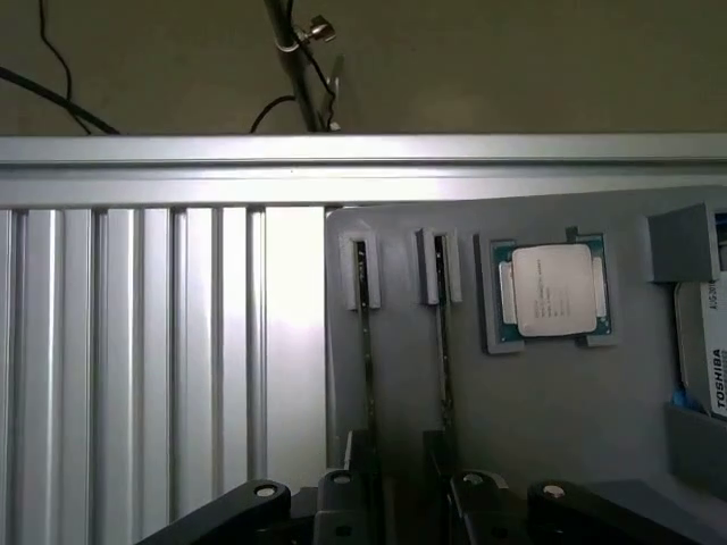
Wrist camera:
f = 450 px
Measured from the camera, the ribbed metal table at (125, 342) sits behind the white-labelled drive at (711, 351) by 3 centimeters.
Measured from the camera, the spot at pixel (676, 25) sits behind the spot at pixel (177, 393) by 89 centimeters.
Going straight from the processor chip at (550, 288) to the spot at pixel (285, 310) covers 13 centimeters.
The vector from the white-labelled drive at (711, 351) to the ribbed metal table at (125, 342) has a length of 27 centimeters.
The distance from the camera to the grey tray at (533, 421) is 22 centimeters.
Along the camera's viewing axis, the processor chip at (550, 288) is 21 centimeters out.
